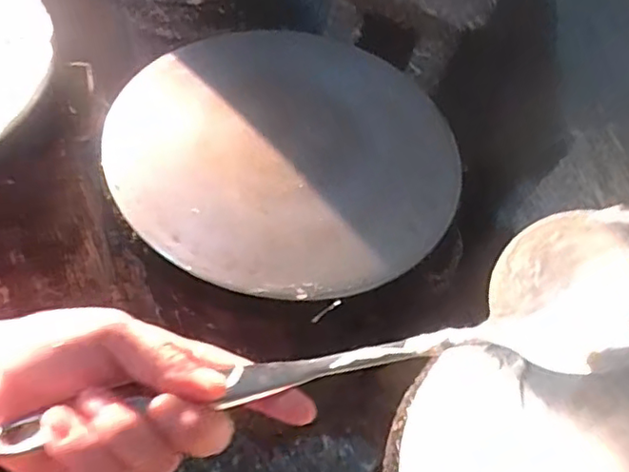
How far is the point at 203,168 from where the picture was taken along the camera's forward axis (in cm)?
64.0

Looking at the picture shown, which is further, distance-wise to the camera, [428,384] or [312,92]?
[312,92]

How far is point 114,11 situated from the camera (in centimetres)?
102.0

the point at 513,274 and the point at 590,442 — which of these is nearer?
the point at 513,274

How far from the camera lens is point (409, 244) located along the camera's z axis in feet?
2.07

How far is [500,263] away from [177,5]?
2.560 ft

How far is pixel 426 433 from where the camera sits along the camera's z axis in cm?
52.2

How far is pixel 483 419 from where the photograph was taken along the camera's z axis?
52.6 cm

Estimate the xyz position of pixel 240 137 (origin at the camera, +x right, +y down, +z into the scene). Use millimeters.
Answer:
(-81, -108, 671)

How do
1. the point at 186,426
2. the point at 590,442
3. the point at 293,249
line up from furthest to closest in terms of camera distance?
the point at 293,249, the point at 590,442, the point at 186,426

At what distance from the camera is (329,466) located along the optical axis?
978 millimetres

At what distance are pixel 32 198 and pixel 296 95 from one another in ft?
1.11

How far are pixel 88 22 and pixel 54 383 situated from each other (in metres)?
0.95

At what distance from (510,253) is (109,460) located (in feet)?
0.87

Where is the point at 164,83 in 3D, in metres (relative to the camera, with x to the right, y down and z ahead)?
(-0.173, -0.176, 0.700)

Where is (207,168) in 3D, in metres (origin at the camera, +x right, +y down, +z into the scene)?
(-0.112, -0.071, 0.642)

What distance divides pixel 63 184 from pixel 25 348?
1.956 feet

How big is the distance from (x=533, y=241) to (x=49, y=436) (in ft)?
0.97

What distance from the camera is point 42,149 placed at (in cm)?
70.5

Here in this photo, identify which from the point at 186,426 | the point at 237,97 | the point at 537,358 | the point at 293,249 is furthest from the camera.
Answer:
the point at 237,97

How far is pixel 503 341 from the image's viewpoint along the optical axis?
1.209 feet

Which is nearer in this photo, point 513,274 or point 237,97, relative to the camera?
point 513,274

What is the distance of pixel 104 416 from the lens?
267 mm
